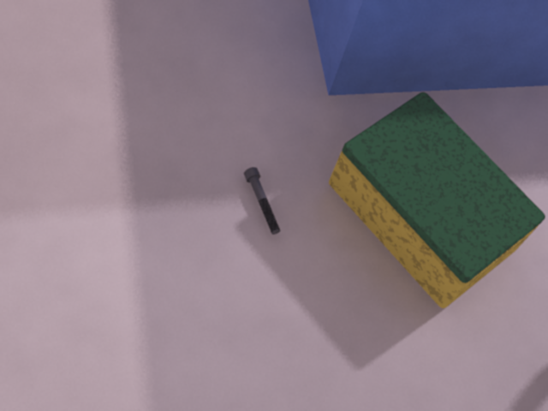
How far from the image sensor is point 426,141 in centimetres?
46.1

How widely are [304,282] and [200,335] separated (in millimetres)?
58

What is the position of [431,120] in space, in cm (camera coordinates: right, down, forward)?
(7.8, -4.3, 46.7)

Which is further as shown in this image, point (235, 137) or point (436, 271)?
point (235, 137)

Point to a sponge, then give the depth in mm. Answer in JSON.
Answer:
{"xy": [433, 198], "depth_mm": 447}

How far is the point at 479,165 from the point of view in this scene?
1.507ft

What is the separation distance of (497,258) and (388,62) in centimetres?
12.2

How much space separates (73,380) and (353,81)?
21.4 cm

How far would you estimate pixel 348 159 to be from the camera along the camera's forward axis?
45.5cm

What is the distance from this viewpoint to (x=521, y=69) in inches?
20.47

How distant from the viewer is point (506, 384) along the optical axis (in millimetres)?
451

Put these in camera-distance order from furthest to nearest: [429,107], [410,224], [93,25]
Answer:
[93,25]
[429,107]
[410,224]

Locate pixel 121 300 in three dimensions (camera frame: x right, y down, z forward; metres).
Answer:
(-0.072, 0.045, 0.441)

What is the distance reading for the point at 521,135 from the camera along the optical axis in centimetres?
52.0

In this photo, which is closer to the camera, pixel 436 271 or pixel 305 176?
pixel 436 271

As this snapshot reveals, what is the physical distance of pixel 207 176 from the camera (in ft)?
1.569

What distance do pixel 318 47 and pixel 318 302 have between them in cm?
15.3

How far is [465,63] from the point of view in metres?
0.505
